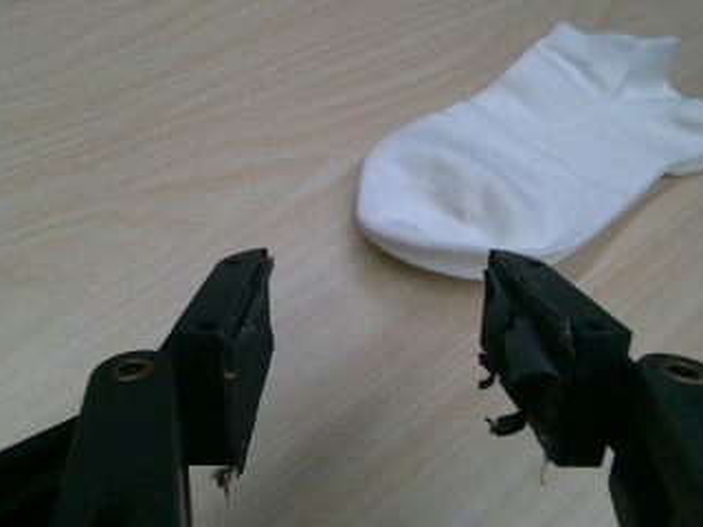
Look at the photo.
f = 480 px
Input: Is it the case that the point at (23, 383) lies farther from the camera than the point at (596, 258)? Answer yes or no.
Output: no
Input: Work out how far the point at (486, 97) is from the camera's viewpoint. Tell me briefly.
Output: About 21.6 centimetres.
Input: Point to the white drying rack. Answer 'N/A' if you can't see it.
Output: N/A
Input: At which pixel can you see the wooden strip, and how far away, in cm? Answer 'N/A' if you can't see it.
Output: N/A
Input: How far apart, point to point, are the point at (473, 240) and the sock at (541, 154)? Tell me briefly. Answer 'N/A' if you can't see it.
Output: ~6.3 centimetres
